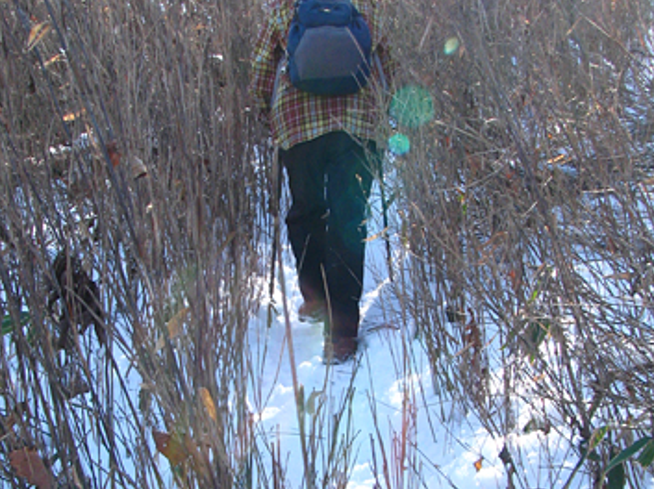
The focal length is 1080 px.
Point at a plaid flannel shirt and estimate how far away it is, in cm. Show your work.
Pixel: (306, 106)
Opposite edges: (258, 39), (386, 130)
Size in the image = sqrt((386 - 258)^2 + (130 - 39)^2) = 157 px
Physical size ≈ 64.2 cm
Depth = focal length * physical size / size in the image = 1080 * 64.2 / 157 = 441.6 cm
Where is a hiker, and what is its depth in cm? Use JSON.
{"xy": [327, 130], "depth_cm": 437.7}
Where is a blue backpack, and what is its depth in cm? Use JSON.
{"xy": [328, 45], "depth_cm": 415.3}
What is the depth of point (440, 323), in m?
3.837
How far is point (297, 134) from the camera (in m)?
4.417
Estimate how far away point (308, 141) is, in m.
4.435
